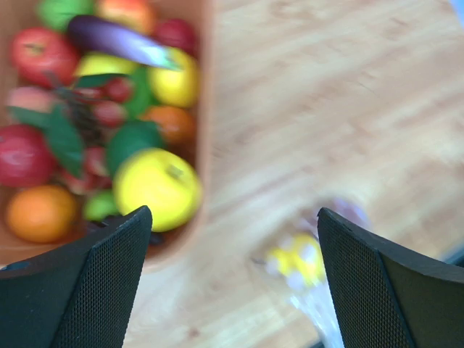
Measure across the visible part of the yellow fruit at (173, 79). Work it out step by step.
True size ≈ 7.4 cm
Opposite edges: (173, 48), (173, 105)
Size in pixels = 105 - 48 = 57 px
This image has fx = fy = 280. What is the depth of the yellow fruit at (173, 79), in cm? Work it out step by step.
Depth = focal length × true size / size in pixels = 280 × 7.4 / 57 = 36.4 cm
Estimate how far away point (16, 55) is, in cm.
35.7
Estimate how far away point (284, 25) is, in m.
0.522
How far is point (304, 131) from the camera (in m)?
0.506
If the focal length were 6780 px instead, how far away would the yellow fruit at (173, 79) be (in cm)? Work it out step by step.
Depth = focal length × true size / size in pixels = 6780 × 7.4 / 57 = 880.2 cm
